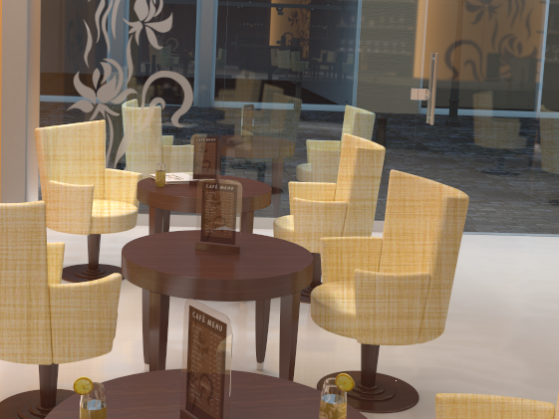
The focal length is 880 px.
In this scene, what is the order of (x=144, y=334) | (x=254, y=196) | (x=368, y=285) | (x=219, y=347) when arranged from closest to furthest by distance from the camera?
(x=219, y=347), (x=368, y=285), (x=144, y=334), (x=254, y=196)

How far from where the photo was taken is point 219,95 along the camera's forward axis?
7.35 meters

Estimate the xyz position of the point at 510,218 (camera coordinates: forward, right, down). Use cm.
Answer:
(787, 199, 7)

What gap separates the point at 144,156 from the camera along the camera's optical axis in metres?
7.38

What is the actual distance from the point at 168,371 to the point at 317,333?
8.30ft

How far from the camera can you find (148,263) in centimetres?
379

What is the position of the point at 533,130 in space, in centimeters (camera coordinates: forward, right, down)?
(773, 216, -68)

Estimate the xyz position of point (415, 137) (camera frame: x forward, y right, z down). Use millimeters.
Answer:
(7620, 1147, -614)

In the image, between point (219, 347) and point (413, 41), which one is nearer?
point (219, 347)

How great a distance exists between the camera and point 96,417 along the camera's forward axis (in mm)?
2111

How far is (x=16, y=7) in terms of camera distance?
272 inches

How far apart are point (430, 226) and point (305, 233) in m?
1.24

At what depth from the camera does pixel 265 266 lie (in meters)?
3.85

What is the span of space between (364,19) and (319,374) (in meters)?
3.77

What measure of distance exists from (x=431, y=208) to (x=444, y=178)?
3451mm

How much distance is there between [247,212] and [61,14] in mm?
2806

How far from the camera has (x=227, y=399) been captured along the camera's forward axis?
2138mm

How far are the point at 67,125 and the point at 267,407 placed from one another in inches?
158

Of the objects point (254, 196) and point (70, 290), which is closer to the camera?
point (70, 290)

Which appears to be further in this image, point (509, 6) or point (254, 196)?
point (509, 6)

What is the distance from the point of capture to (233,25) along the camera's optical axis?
7.24 metres

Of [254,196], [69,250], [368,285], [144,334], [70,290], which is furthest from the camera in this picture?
[69,250]

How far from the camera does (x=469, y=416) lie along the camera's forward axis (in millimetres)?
2613
